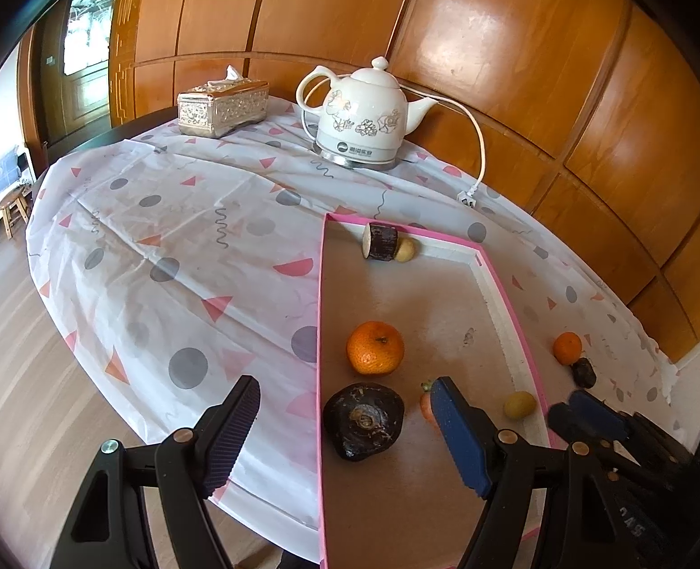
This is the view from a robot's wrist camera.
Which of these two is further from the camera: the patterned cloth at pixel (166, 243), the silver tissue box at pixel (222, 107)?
The silver tissue box.

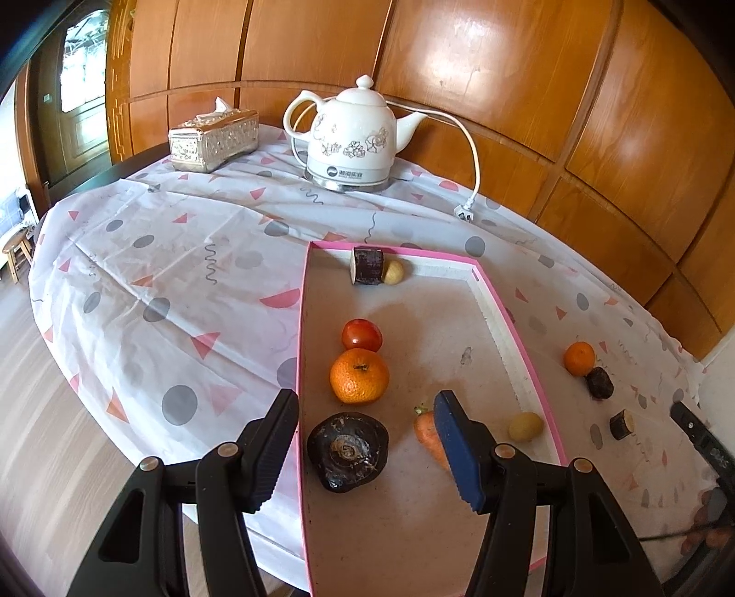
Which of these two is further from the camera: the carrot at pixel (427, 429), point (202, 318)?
Point (202, 318).

